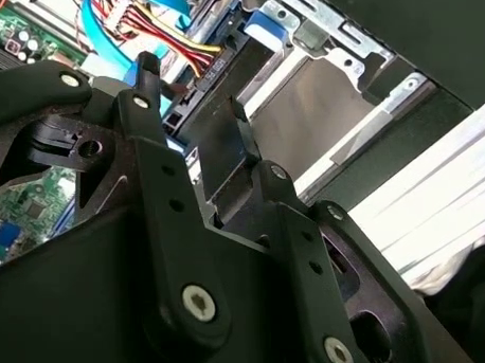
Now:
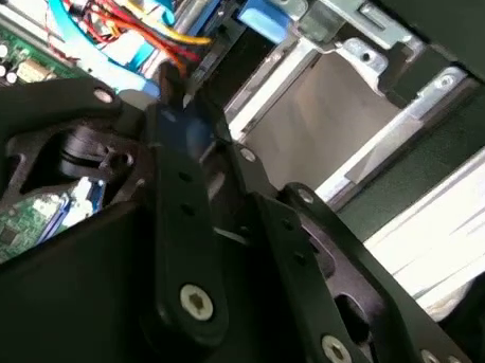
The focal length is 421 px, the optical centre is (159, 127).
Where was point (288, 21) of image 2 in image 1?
[285, 33]
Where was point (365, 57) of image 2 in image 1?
[347, 63]
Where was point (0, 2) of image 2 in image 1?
[30, 1]
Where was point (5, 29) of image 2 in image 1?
[35, 24]
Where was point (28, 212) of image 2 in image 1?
[53, 189]
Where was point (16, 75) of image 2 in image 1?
hidden
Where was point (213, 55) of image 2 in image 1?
[222, 61]
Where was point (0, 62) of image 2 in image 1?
[31, 55]
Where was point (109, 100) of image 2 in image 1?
moved
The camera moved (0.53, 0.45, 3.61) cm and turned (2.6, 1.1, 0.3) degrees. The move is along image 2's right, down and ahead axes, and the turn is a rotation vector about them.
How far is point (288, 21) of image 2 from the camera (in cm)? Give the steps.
In image 1: (285, 33)
Lens distortion: small
Corrected for the turn = (285, 33) rotated by (-2.6, -1.1, -0.3) degrees = (275, 53)
Disparity in y = 53 - 21 = 32 px
Pixels from centre = 53 - 127 = -74 px
Depth = (focal length × move down - pixels from centre × move ahead) / disparity = (421 × 0.45 - (-74) × 3.61) / 32 = (189.45 - (-267.14)) / 32 = 456.59 / 32 = 14.3 cm
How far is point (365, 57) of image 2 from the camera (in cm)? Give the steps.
In image 1: (347, 63)
Lens distortion: small
Corrected for the turn = (347, 63) rotated by (-2.6, -1.1, -0.3) degrees = (336, 82)
Disparity in x = 336 - 365 = -29 px
Pixels from centre = 336 - 159 = 177 px
Depth = (focal length × move right - pixels from centre × move ahead) / disparity = (421 × 0.53 - 177 × 3.61) / (-29) = (223.13 - 638.97) / (-29) = -415.84 / (-29) = 14.3 cm
